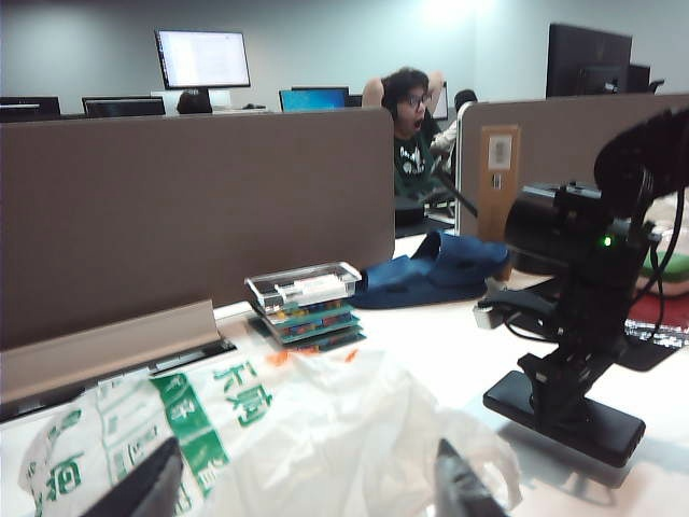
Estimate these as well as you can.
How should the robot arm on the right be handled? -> Keep clear of its joints and cables, and make sure it is powered off before moving it.
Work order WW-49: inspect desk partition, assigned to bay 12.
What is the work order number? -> The work order number is WW-49.
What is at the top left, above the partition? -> It is a computer monitor with a lit white screen.
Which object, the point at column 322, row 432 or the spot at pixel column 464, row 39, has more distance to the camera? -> the spot at pixel column 464, row 39
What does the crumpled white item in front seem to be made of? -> Thin plastic
